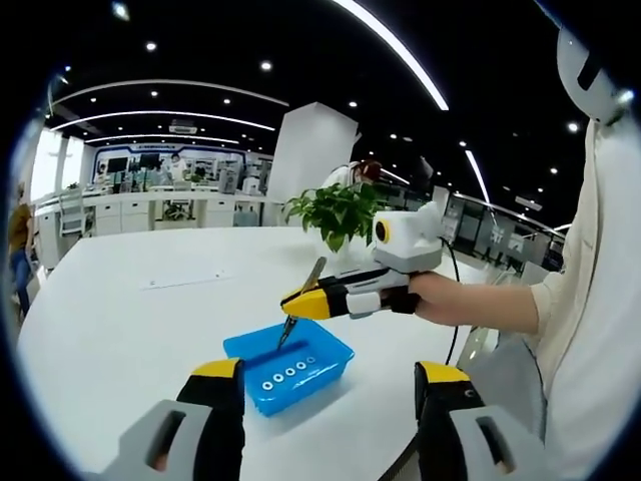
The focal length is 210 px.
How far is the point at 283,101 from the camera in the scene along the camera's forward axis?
306.7 centimetres

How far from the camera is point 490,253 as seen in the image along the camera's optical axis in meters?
4.267

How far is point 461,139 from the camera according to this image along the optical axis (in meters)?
2.775

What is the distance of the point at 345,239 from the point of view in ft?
2.537

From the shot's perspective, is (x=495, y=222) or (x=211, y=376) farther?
(x=495, y=222)

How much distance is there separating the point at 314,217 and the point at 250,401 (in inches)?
25.06

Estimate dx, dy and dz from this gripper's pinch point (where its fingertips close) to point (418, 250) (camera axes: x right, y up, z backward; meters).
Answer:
(0.085, 0.068, -0.091)

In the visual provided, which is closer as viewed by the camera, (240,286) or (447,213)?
(240,286)

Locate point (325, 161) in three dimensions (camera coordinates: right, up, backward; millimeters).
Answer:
(-113, 1482, -2968)

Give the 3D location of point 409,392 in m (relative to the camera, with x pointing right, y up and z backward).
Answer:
(0.131, -0.227, -0.294)

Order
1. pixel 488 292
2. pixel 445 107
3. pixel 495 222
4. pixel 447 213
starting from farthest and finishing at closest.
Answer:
pixel 447 213 → pixel 495 222 → pixel 445 107 → pixel 488 292

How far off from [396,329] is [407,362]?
11.8 cm

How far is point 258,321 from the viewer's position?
0.410 meters

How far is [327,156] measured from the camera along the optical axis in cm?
295.4

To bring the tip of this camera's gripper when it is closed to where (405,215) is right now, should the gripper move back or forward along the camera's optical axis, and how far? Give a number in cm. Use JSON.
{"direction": "forward", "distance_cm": 9.8}

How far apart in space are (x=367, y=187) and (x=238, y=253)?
0.543 metres

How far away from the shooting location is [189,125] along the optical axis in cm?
352.7

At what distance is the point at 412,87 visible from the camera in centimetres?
193.7

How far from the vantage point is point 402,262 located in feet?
0.692

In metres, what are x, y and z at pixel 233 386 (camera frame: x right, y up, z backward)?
(-0.043, -0.055, -0.073)

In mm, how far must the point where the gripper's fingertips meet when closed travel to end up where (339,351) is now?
229

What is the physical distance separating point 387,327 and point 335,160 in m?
3.101

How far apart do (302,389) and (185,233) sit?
2.981ft

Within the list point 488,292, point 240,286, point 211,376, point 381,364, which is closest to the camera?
point 211,376

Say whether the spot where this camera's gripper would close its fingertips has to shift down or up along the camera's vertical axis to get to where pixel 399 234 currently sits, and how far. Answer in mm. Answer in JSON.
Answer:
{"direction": "up", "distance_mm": 84}

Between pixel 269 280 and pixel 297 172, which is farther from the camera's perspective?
pixel 297 172

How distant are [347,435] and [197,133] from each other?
20.236 ft
